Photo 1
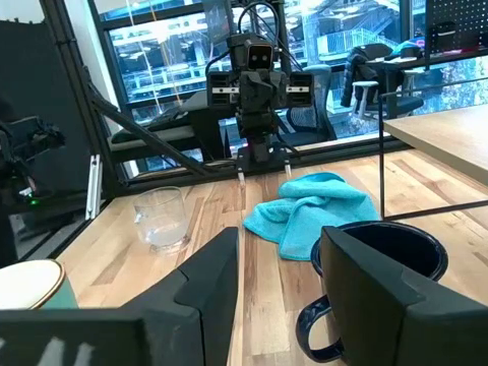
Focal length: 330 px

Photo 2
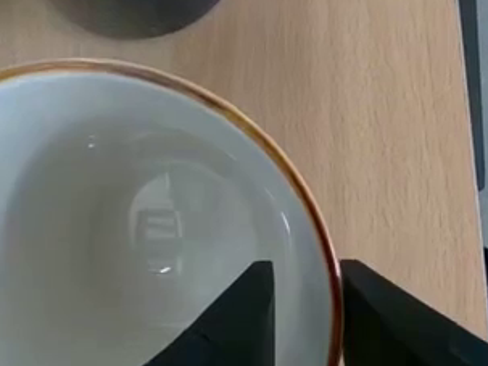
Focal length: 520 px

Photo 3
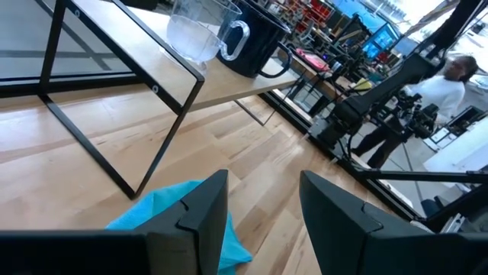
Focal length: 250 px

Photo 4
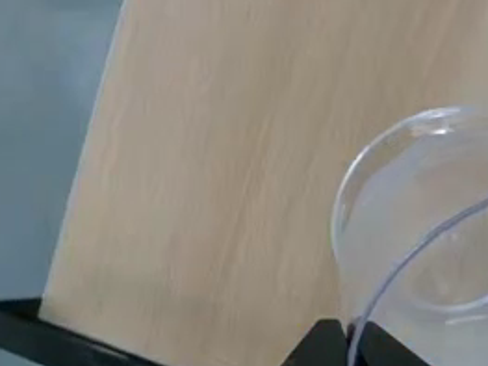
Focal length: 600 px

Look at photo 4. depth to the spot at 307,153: 8 inches
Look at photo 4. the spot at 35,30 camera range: 51 inches
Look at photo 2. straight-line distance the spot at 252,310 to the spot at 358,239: 6 inches
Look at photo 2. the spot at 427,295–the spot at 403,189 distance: 2 inches
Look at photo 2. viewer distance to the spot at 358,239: 9 inches
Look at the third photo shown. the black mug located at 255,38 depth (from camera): 14 inches
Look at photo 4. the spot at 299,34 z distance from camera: 8 inches
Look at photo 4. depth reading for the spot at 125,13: 8 inches
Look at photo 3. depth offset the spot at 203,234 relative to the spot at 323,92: -69 inches
